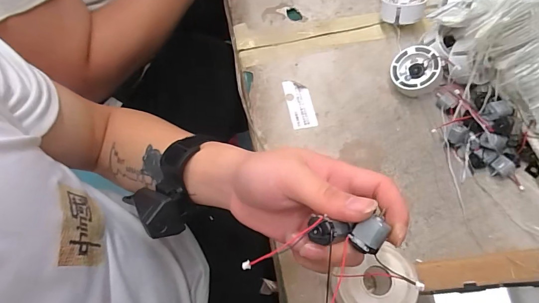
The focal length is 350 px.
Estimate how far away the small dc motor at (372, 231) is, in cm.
21.7
